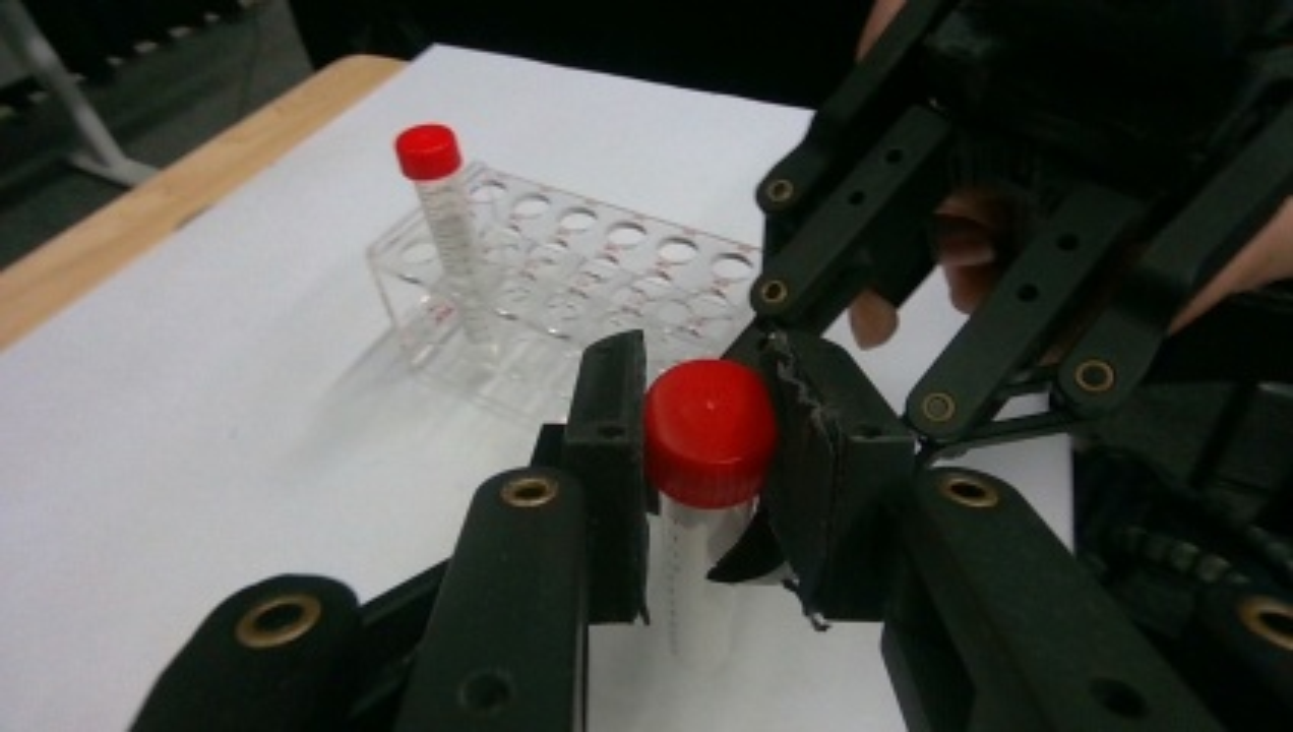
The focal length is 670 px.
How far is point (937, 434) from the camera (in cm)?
10.7
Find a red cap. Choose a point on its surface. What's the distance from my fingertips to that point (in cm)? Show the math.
Where the fingertips would meet: at (702, 411), depth ≈ 11.4 cm
Red cap: at (712, 422), depth ≈ 9.1 cm
Ahead = object depth - fingertip depth = 9.1 - 11.4 = -2.3 cm
Right of the fingertips ≈ -0.1 cm
Down from the fingertips ≈ 0.0 cm
Total distance = √(ahead² + right² + down²) = √((-2.3)² + (-0.1)² + 0.0²) = 2.3 cm
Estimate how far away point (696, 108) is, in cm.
48.7
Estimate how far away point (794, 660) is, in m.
0.23
